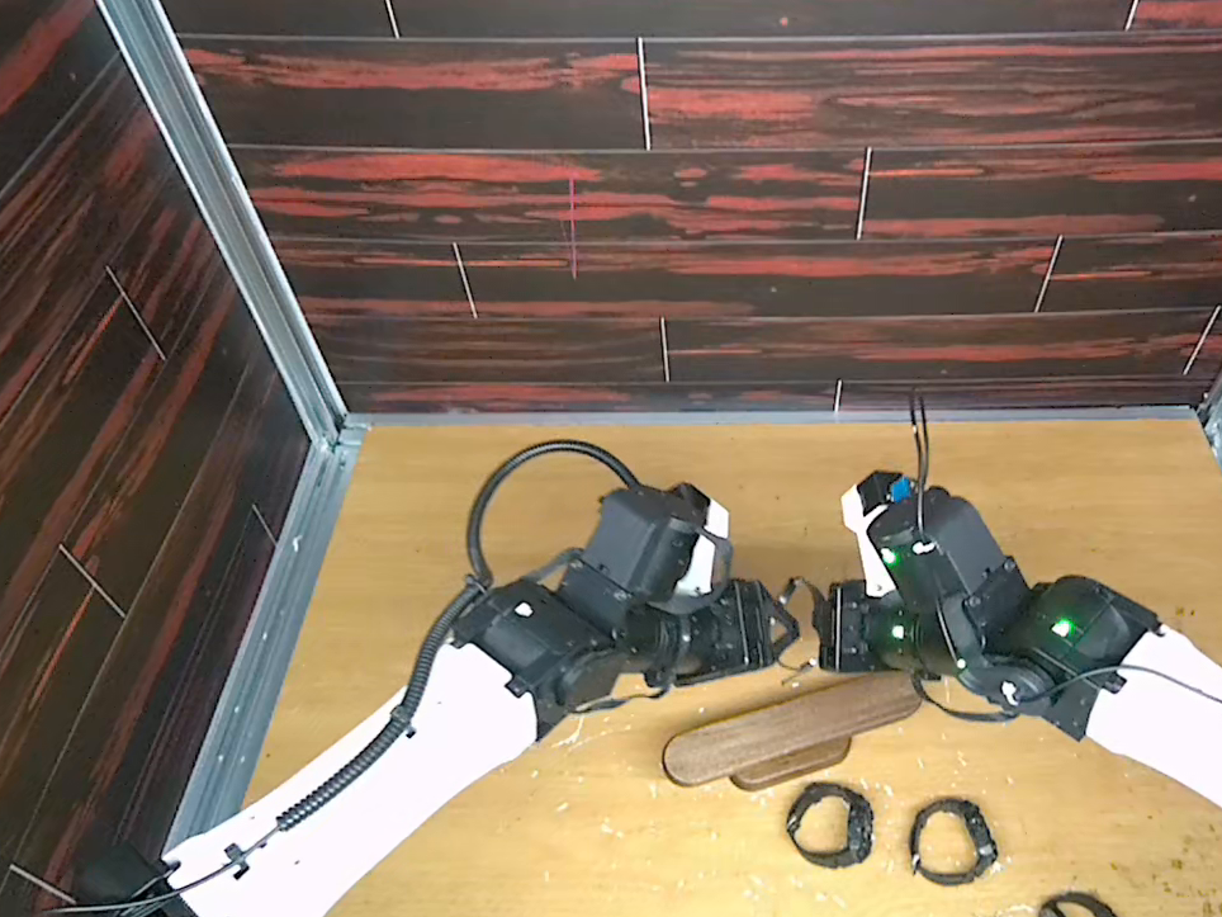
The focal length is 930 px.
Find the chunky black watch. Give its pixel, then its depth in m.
(860, 838), 0.840 m
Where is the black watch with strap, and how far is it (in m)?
(988, 851), 0.838 m
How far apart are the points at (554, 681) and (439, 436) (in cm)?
78.4
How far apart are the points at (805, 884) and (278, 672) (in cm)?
60.8
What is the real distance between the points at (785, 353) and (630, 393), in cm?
21.5
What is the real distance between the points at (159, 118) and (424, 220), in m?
0.26
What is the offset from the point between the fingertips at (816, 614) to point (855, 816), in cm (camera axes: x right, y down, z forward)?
4.2, 19.3, 8.0
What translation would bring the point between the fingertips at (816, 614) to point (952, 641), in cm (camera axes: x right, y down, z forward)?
6.3, -0.7, -20.5
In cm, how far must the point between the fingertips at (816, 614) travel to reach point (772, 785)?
22.8
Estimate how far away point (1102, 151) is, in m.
0.95
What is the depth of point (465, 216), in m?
1.01
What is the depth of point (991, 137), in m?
0.93
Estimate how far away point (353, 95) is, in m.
0.90
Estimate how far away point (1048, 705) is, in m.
0.52
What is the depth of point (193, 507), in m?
0.96
